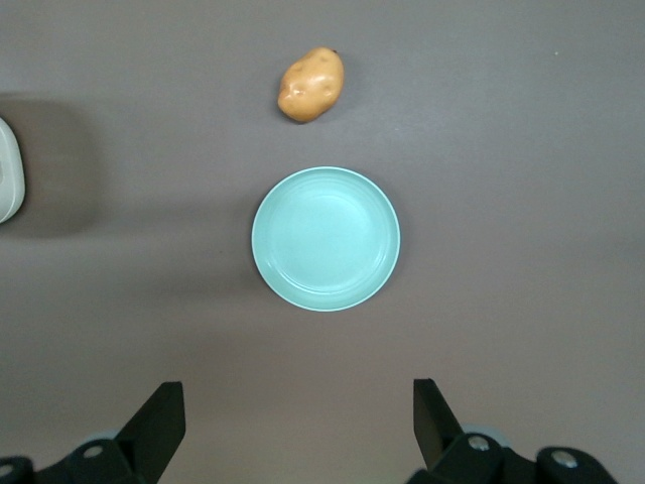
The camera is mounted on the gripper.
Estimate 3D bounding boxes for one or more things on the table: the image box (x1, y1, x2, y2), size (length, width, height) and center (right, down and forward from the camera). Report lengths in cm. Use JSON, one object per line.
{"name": "turquoise plate", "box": [252, 166, 400, 312], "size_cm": [19.1, 19.1, 1.6], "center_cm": [0.5, -0.2, 52.6]}

